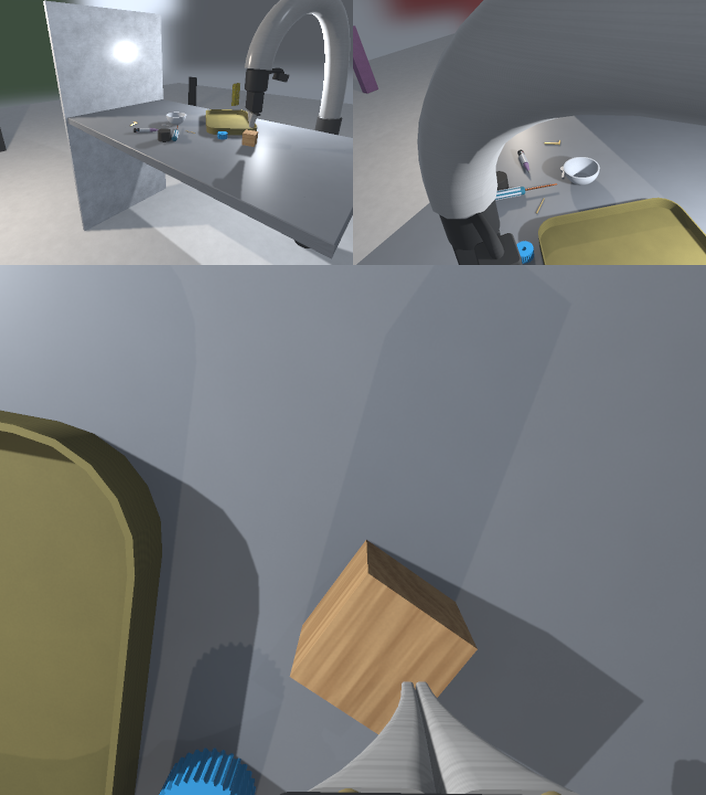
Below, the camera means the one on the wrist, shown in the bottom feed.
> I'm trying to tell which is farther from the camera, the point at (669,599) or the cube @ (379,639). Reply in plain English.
The farther one is the point at (669,599).
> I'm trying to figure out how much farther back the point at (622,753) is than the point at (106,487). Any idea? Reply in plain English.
Depth difference is 48 mm.
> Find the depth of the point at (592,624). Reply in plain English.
211 mm from the camera.
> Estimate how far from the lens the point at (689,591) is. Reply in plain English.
The point at (689,591) sits about 207 mm away.
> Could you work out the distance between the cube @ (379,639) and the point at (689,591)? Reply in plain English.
My estimate is 119 mm.
